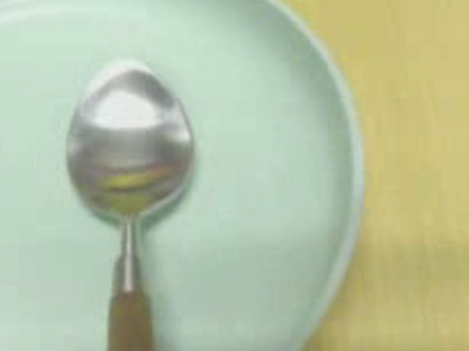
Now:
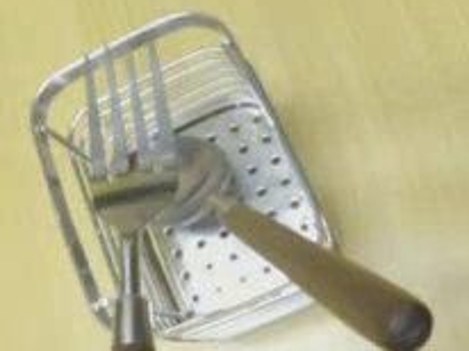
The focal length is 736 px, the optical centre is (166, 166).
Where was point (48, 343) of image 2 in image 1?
out of view
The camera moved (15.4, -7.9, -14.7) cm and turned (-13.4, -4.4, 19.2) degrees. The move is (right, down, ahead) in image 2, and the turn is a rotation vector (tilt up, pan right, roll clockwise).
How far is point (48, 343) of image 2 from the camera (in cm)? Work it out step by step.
In image 1: out of view, so can't triangulate
Estimated depth ≈ 32.2 cm
